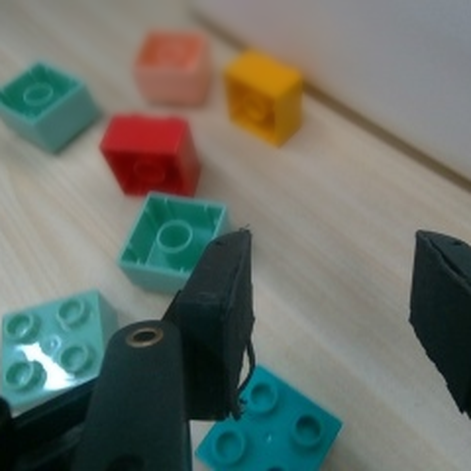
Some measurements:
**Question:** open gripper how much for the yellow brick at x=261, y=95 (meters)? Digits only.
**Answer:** 0.038

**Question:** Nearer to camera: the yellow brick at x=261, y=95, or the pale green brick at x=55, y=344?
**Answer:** pale green brick

